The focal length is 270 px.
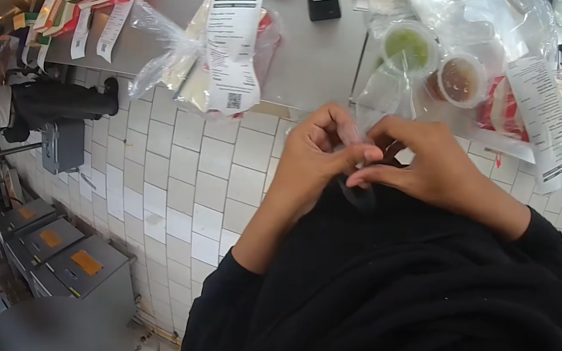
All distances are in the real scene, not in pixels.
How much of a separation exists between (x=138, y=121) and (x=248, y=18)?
5.029 feet

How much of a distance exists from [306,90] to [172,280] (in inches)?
74.99

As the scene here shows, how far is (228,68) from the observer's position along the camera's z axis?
34.1 centimetres

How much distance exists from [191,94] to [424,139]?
1.100 ft

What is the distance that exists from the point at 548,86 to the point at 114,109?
2.110m

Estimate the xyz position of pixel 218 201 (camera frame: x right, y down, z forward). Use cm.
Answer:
(-37.6, 15.7, 155.3)

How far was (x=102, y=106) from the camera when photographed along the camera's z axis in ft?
5.280

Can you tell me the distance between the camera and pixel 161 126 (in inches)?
59.87

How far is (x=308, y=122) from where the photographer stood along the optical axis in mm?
255

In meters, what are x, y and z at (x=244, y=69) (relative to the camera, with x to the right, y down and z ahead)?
(-0.058, -0.151, 0.365)

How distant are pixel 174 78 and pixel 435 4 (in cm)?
48.6

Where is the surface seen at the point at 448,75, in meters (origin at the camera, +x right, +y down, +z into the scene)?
(0.254, -0.153, 0.330)

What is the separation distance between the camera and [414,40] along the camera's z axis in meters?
0.322

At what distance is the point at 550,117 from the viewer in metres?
0.227

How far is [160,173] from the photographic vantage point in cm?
161.1

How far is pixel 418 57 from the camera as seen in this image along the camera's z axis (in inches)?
12.99

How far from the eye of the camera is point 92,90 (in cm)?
161.8

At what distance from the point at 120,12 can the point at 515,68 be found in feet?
2.882
